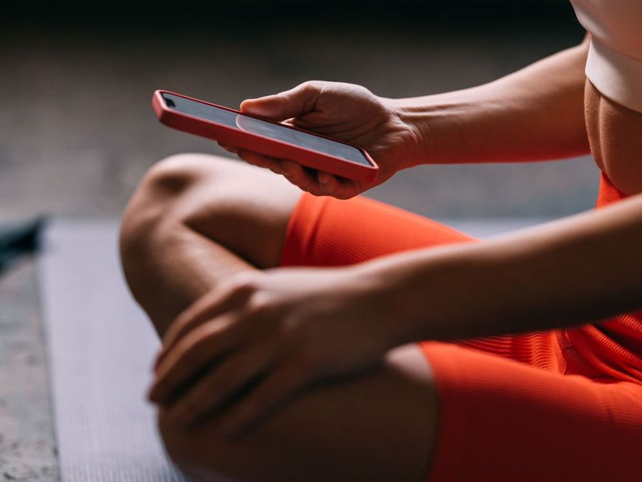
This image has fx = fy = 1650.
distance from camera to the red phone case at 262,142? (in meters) The depth is 0.886 m.
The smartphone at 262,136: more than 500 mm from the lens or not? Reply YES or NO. YES
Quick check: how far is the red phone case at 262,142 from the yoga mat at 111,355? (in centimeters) approx 54.1 cm
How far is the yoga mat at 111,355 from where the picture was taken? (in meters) Around 1.371 m.
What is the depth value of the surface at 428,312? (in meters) Close to 0.733 m.
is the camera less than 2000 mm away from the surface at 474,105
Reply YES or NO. YES
